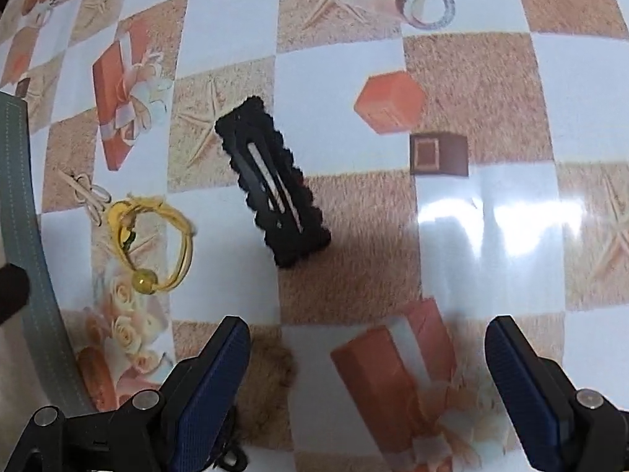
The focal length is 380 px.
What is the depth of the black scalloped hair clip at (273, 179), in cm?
17.3
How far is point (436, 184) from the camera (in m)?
0.160
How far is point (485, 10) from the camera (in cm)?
16.2
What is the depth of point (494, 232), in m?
0.155
